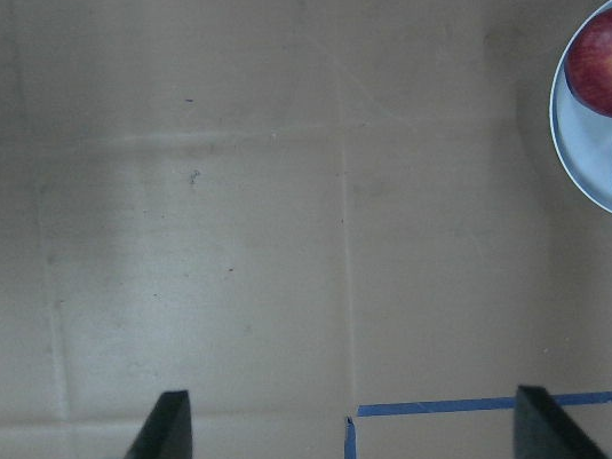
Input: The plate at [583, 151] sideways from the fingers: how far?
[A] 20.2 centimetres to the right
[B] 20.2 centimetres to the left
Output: [A]
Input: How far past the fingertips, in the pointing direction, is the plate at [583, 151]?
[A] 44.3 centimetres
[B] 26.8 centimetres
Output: [B]
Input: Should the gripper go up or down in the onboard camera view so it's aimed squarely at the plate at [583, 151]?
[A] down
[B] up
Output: [B]
